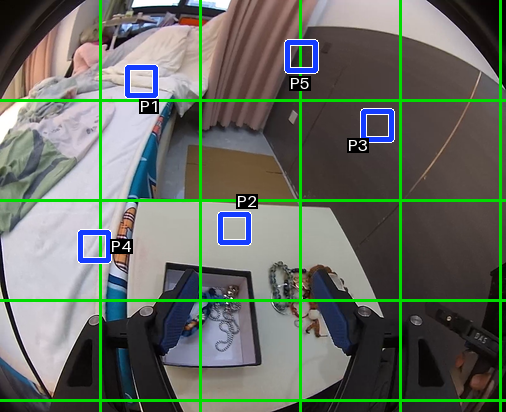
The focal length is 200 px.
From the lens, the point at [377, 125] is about 0.66 meters away.
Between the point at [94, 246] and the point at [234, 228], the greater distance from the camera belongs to the point at [234, 228].
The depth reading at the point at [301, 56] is 1.14 meters.
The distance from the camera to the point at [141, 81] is 0.73 meters.
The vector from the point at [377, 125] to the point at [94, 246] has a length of 1.02 meters.
